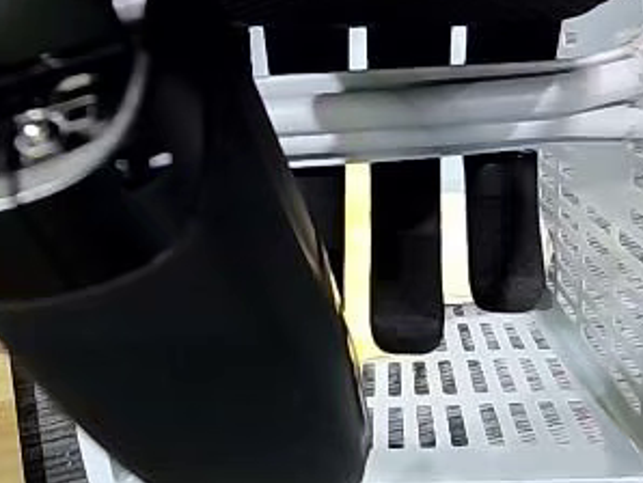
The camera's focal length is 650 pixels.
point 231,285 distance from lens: 0.06 m
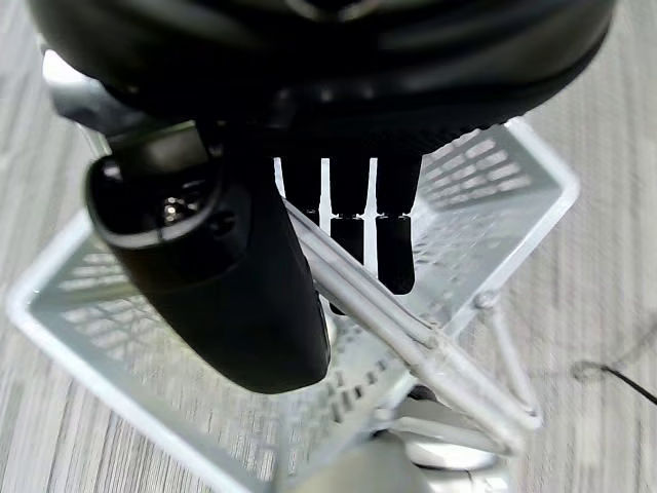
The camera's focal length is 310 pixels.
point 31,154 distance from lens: 0.58 m
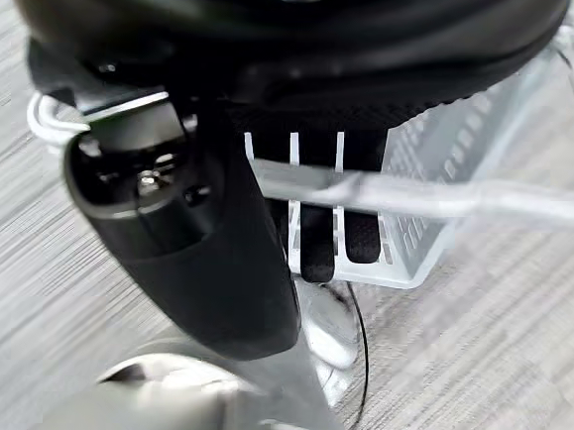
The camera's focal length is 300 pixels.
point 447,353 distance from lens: 0.59 m
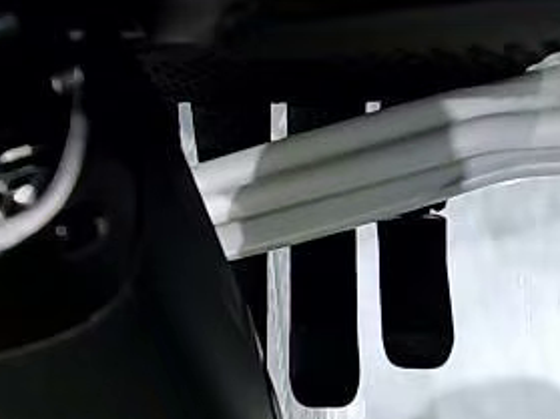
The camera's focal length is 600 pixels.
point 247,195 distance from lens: 0.10 m
